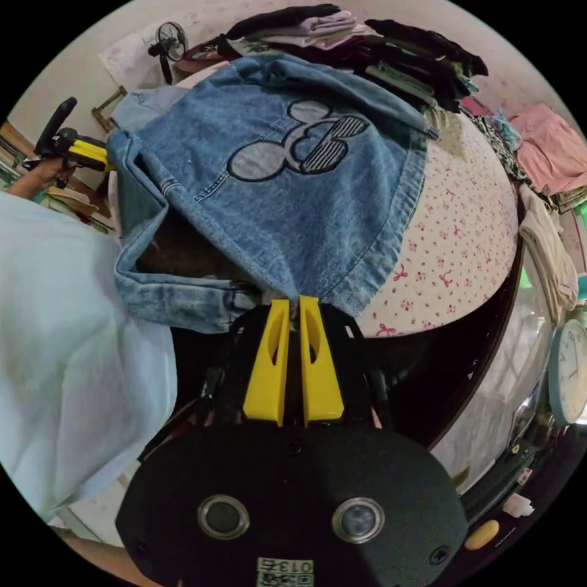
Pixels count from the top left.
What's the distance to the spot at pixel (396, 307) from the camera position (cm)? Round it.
25 cm.
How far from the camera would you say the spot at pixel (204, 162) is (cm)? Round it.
28 cm.
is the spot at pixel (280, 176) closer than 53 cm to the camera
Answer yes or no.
Yes.
